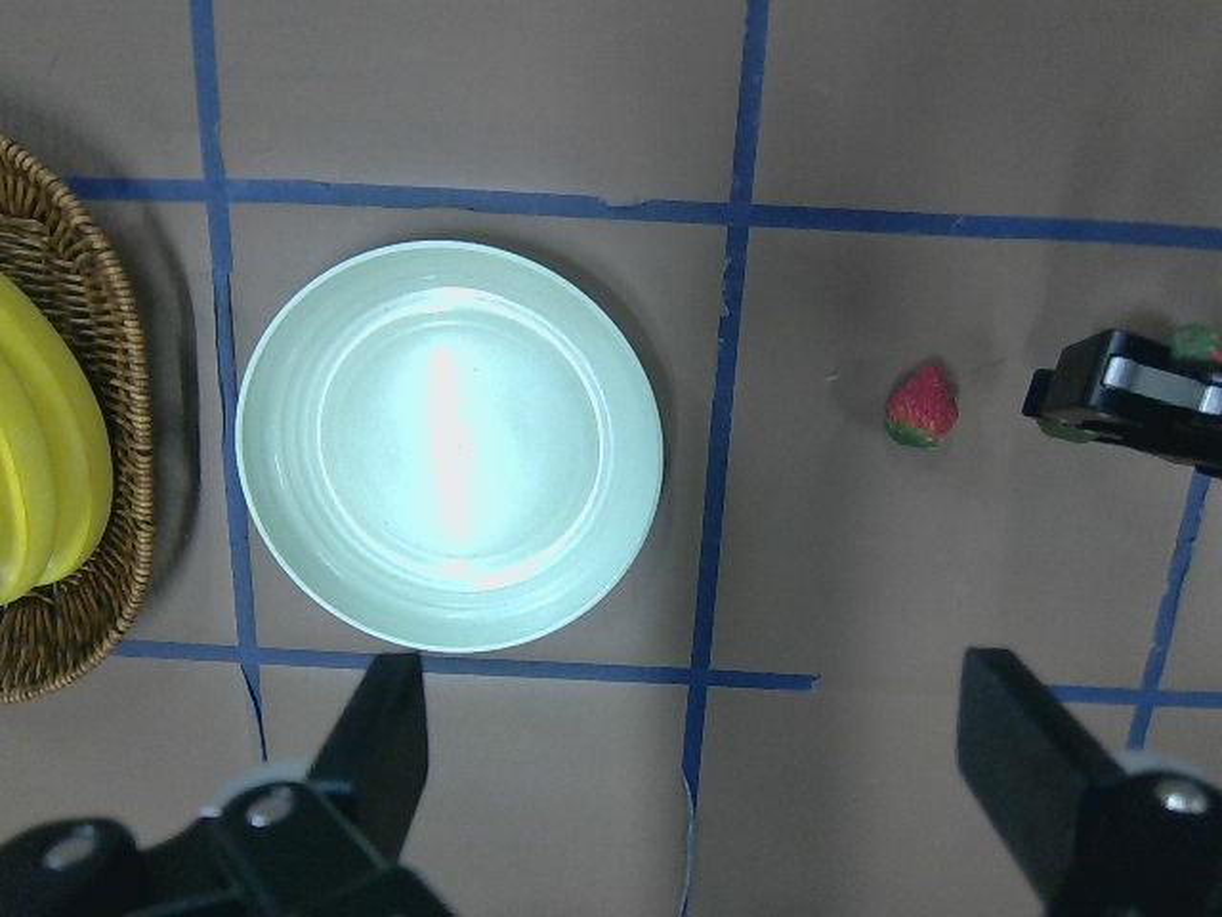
the plate seen at (x=451, y=430)_width: 19.6 centimetres.
depth of the plate seen at (x=451, y=430): 42.7 centimetres.
the strawberry seen at (x=923, y=411) width: 3.5 centimetres.
range to the strawberry seen at (x=923, y=411): 40.3 centimetres.
